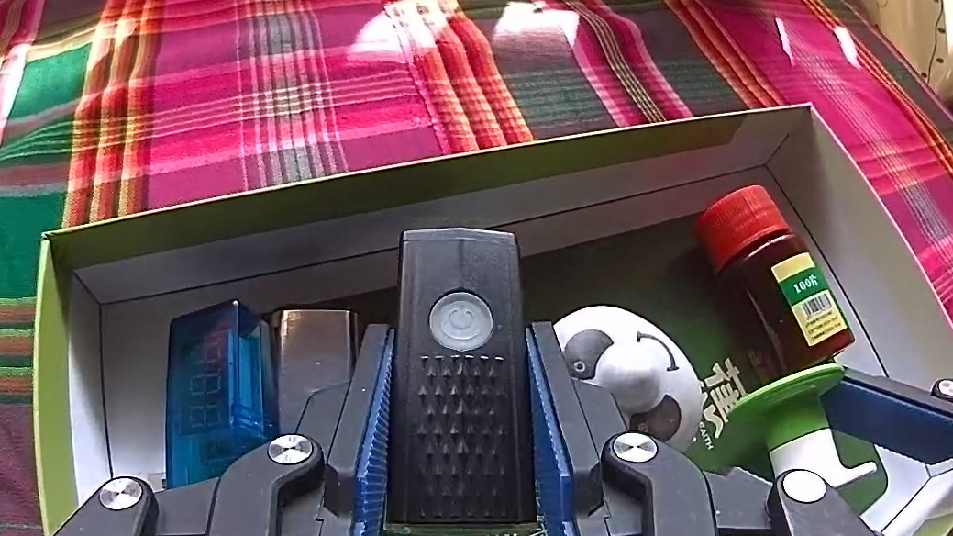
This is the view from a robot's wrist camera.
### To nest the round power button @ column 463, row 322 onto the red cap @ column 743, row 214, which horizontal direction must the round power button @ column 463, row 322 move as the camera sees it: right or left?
Right.

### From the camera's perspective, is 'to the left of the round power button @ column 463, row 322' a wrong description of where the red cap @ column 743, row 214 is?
Yes.

